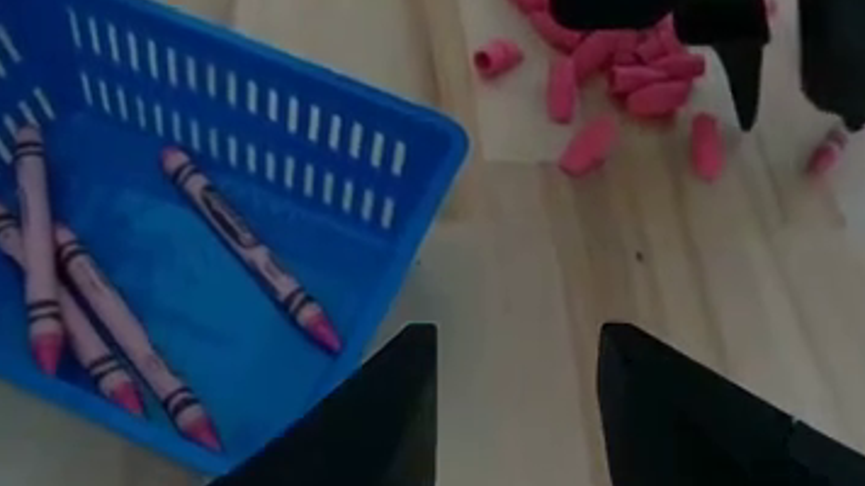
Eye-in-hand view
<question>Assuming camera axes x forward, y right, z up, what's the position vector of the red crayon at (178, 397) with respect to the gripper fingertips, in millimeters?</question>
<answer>(108, -85, -31)</answer>
